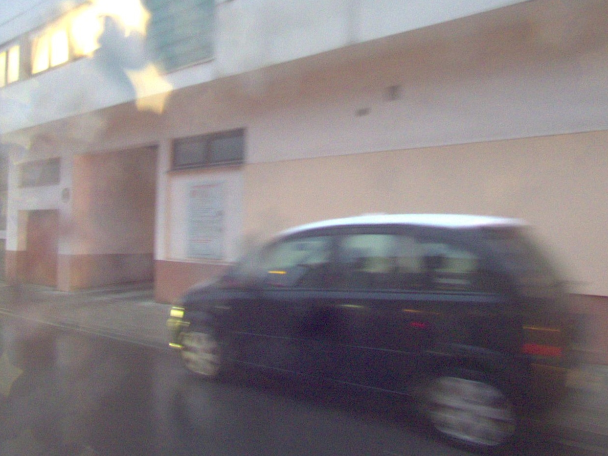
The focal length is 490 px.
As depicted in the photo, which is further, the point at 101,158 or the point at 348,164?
the point at 101,158

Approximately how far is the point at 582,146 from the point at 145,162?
11.2 m

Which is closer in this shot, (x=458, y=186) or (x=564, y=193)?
(x=564, y=193)

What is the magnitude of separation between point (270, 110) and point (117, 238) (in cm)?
694

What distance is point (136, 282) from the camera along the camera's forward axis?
1370 cm

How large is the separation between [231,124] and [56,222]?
276 inches

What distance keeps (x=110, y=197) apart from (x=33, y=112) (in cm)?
290

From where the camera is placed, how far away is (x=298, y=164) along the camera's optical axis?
8.23 m

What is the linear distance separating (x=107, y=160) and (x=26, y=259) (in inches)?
162

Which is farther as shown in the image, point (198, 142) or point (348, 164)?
point (198, 142)

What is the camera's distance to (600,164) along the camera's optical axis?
6038mm

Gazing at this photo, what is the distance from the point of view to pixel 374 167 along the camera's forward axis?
295 inches

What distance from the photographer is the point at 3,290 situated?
12.4 m

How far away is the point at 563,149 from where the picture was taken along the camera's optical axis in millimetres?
6229

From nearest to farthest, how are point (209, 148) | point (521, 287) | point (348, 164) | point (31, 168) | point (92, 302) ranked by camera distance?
point (521, 287), point (348, 164), point (209, 148), point (92, 302), point (31, 168)

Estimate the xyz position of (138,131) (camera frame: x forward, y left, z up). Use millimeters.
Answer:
(10588, 3747, 2118)

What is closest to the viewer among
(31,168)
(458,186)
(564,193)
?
(564,193)

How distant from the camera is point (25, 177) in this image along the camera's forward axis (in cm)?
1358

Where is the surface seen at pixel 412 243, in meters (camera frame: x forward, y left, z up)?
(3.98, -0.83, -0.12)

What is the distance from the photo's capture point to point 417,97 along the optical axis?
7202mm

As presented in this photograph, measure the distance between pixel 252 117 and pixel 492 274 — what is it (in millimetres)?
6108

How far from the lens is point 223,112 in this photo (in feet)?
30.1

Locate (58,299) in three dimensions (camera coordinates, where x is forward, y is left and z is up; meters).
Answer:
(11.33, 6.01, -1.71)
